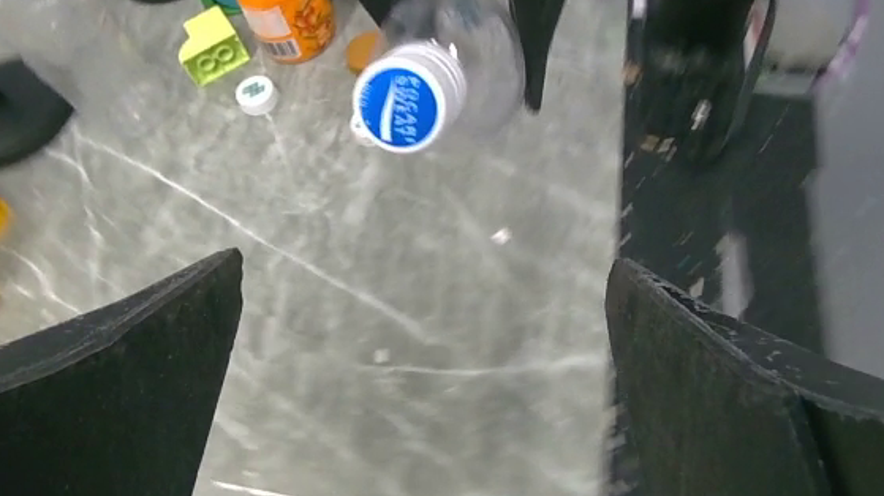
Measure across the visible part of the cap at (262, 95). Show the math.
Physical size ≈ 3.2 cm
Endpoints: (236, 95), (277, 95)
Size in pixels = 277 − 236 = 41 px
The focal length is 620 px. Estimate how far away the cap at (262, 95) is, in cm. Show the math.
Depth = focal length × physical size / size in pixels = 620 × 3.2 / 41 = 48.4 cm
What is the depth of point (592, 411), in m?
0.343
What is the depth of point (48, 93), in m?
0.488
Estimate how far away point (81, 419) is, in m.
0.084
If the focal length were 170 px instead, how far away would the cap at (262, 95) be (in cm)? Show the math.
Depth = focal length × physical size / size in pixels = 170 × 3.2 / 41 = 13.3 cm
